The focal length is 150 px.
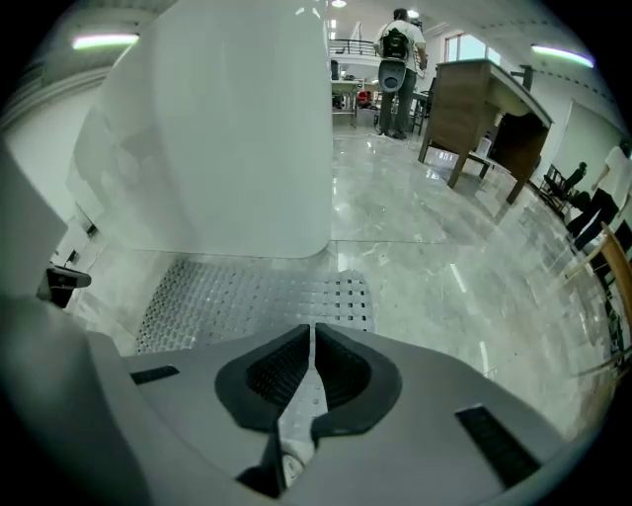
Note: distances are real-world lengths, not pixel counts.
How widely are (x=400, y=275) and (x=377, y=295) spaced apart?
89mm

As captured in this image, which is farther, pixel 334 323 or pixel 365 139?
pixel 365 139

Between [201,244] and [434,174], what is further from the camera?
[434,174]

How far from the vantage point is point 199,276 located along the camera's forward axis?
0.384 metres

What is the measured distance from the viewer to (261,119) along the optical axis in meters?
0.170

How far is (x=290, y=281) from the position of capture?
363 mm

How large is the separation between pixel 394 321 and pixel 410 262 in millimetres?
179

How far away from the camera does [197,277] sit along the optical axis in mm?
382

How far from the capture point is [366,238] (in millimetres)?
438

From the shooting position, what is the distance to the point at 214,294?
1.135 feet

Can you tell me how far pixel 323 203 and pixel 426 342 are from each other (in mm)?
377

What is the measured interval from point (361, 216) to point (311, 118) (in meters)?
0.373

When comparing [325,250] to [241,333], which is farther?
[325,250]

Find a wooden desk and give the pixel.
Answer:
(484,110)

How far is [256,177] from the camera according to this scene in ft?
0.804

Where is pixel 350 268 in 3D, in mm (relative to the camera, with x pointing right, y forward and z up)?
(95, 377, -43)

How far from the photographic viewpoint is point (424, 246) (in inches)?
15.91

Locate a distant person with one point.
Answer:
(397, 60)

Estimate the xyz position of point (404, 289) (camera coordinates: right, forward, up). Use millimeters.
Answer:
(223, 328, -92)
